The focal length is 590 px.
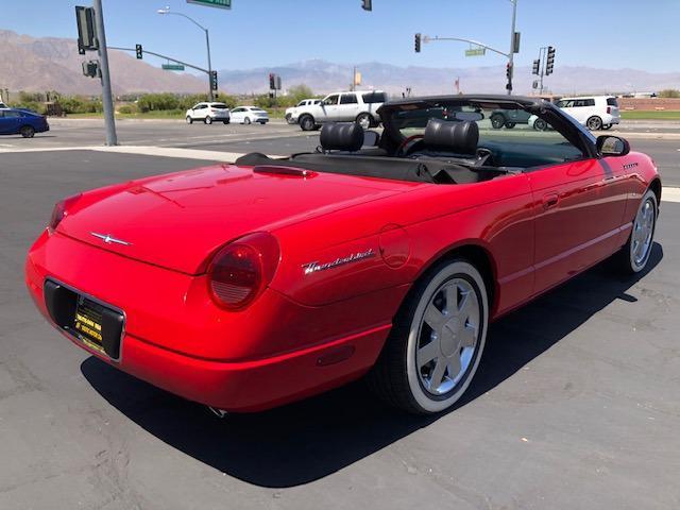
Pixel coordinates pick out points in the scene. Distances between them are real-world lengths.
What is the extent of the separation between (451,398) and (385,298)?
792 mm

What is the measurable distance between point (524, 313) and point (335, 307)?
2.35 m

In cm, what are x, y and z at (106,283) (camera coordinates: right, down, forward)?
(-93, 11, 236)

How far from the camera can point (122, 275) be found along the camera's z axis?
2334mm

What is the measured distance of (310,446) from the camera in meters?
2.55

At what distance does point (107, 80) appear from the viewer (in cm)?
2022

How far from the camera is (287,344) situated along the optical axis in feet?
6.86

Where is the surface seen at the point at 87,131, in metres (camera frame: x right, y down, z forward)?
(-14.01, -6.87, 32.88)

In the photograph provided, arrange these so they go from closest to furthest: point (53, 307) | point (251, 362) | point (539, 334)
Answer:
point (251, 362)
point (53, 307)
point (539, 334)

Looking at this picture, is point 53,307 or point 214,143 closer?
point 53,307

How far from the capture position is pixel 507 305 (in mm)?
3104

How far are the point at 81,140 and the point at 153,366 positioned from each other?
2512 cm

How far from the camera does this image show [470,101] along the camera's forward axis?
3879 mm

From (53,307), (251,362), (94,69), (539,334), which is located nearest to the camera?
(251,362)

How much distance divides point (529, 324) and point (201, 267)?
2.53 m

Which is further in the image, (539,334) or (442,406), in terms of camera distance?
(539,334)

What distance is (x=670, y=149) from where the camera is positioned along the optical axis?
1766cm

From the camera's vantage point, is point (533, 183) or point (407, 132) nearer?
point (533, 183)

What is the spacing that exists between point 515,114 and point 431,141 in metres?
0.75

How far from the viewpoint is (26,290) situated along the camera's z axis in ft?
14.8

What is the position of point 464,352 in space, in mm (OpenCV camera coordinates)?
(619, 482, 2934)

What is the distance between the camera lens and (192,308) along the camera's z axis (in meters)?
2.10

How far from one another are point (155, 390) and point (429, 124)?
214 cm
